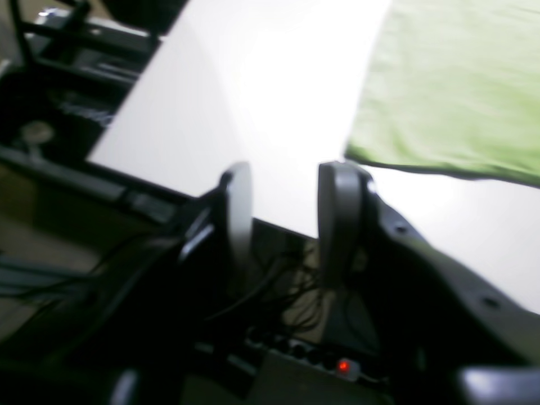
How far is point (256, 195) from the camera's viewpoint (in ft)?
0.881

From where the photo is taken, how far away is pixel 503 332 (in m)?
0.048

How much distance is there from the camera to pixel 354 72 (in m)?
0.301

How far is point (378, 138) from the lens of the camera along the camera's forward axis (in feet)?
0.876

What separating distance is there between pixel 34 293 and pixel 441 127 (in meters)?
0.723

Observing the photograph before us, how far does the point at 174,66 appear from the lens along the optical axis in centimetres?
34.5

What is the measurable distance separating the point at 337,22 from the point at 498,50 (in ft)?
0.538

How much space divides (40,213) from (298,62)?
1.410 meters

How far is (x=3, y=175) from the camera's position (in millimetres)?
1442

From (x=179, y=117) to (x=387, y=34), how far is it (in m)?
0.233

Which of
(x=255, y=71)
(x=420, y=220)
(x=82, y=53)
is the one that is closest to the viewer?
(x=420, y=220)

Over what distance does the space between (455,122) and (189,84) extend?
26.5 centimetres

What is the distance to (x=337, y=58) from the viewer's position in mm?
312

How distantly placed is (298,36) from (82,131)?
797 mm

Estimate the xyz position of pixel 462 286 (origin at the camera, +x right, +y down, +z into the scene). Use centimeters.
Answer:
(4.0, 1.7, 6.0)

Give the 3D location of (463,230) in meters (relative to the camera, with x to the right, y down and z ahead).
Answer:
(0.149, 0.022, 0.224)

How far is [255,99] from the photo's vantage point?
12.18 inches

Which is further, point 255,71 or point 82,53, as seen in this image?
point 82,53

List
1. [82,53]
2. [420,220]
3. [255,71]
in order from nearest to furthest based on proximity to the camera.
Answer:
[420,220]
[255,71]
[82,53]

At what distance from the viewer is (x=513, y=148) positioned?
0.242 m

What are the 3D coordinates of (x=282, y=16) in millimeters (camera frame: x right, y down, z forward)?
(15, -213, 350)

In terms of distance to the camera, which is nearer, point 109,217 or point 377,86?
point 377,86

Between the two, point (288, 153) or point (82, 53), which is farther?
point (82, 53)
